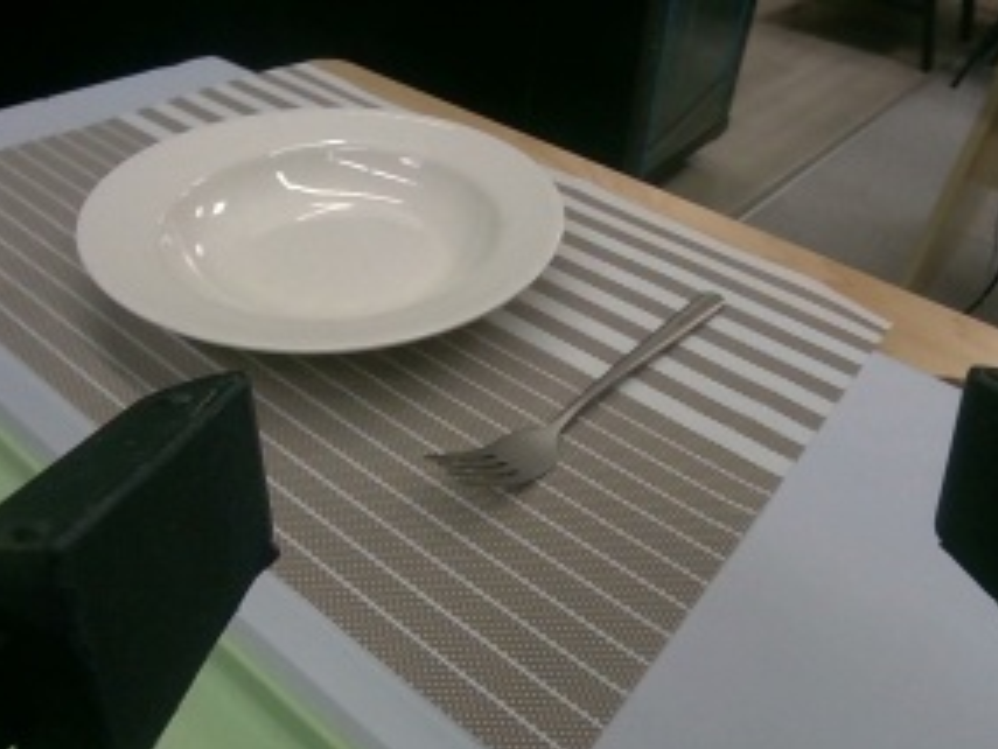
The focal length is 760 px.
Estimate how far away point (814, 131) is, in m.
2.334
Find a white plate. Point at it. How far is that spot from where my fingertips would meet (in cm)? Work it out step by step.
Where the fingertips would meet: pixel (608, 464), depth ≈ 11.2 cm
White plate: pixel (330, 229), depth ≈ 38.6 cm
Forward = object depth - fingertip depth = 38.6 - 11.2 = 27.4 cm
Right of the fingertips ≈ -11.9 cm
Down from the fingertips ≈ -10.3 cm
Straight-line distance = sqrt(forward^2 + right^2 + down^2) = sqrt(27.4^2 + (-11.9)^2 + (-10.3)^2) = 31.6 cm
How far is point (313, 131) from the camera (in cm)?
41.1
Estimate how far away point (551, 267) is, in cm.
38.8
